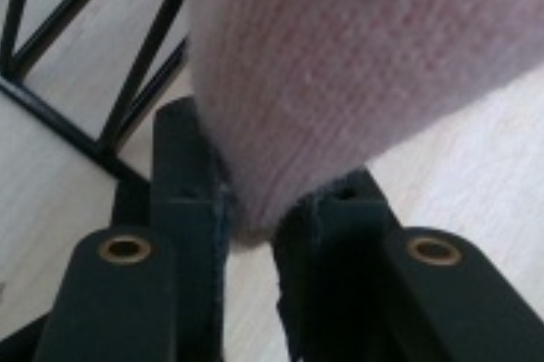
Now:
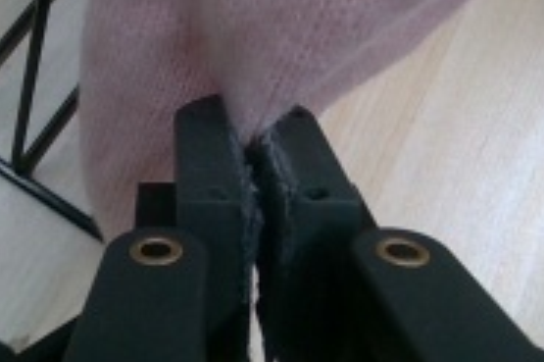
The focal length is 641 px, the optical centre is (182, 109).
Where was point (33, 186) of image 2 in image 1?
[23, 95]
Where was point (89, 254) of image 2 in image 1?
[87, 189]
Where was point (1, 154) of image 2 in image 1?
out of view
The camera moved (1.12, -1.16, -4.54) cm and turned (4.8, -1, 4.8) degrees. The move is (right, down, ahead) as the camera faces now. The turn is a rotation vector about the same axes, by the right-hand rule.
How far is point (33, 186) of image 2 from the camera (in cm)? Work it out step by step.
Same point in image 1: (23, 95)
Lens distortion: small
With the camera's turn undone = (23, 95) rotated by (-4.8, 1, -4.8) degrees = (36, 162)
Shift in y = 162 − 186 = -24 px
Pixels from centre = 162 − 109 = 53 px
Depth = (focal length × move down − pixels from centre × move ahead) / shift = (641 × (-1.16) − 53 × (-4.54)) / (-24) = (-743.56 − (-240.62)) / (-24) = -502.94 / (-24) = 21.0 cm
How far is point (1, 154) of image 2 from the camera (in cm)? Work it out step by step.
Same point in image 1: out of view, so can't triangulate
Depth by eye ≈ 21.2 cm
